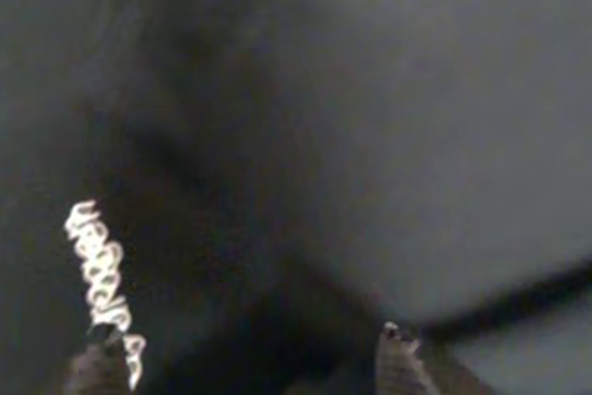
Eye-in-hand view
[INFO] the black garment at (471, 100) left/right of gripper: right
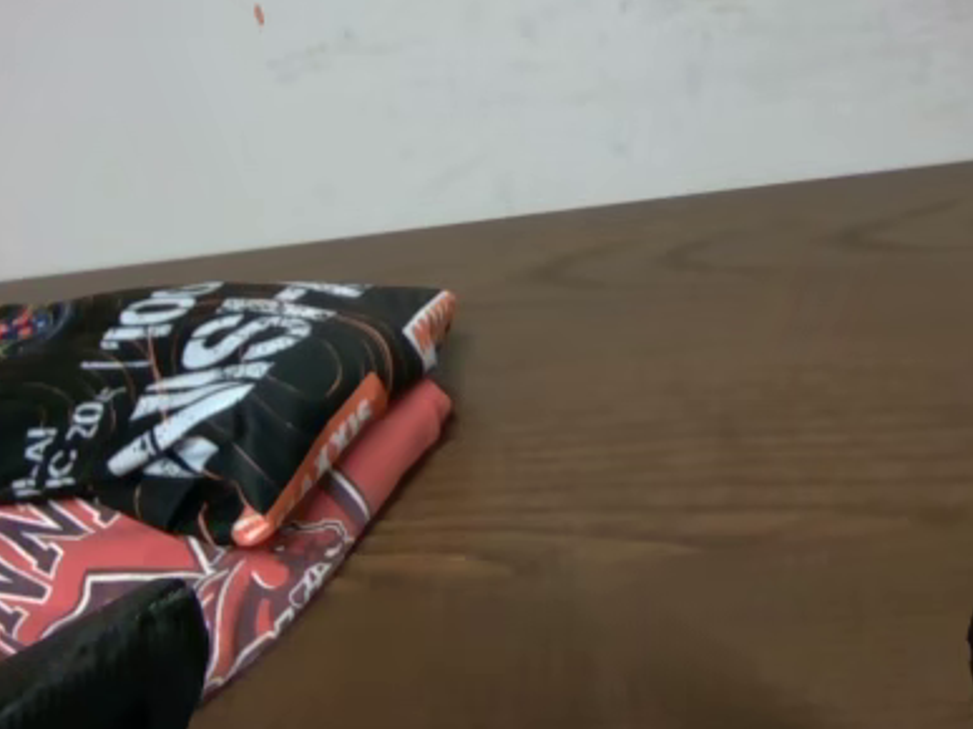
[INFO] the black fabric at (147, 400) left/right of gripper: left
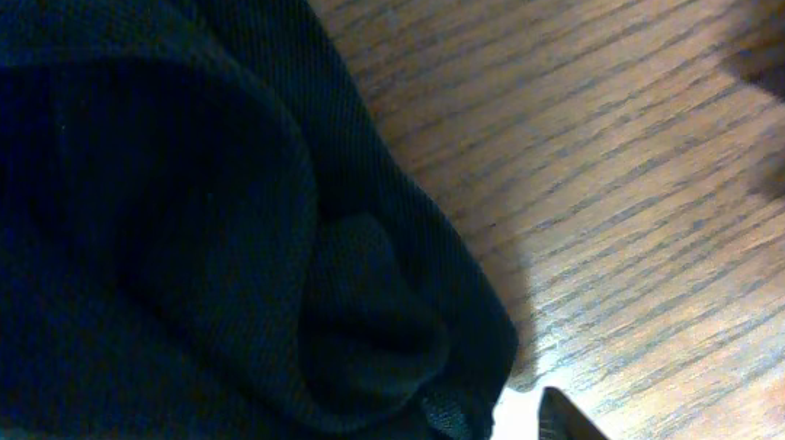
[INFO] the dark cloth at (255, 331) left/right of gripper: left
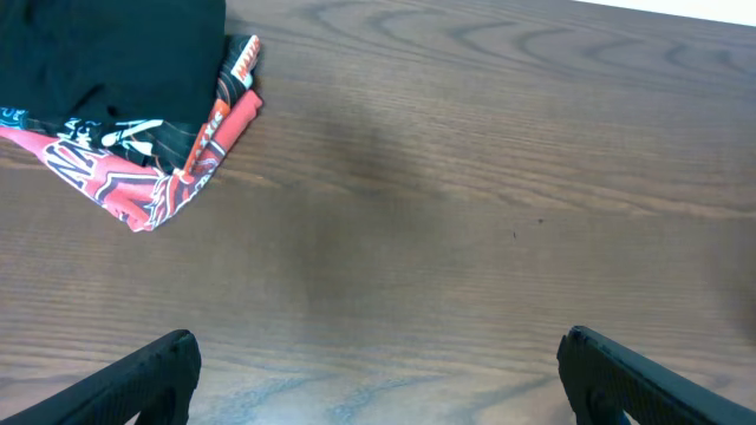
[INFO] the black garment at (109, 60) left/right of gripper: left
